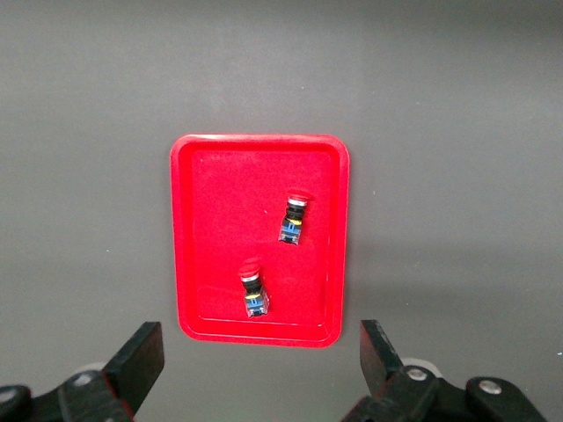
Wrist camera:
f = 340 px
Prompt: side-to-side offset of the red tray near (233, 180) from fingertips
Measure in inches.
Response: left: 2.8 in

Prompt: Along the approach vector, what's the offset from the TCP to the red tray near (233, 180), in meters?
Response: approx. 0.380 m

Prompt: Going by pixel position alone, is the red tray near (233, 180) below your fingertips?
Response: no

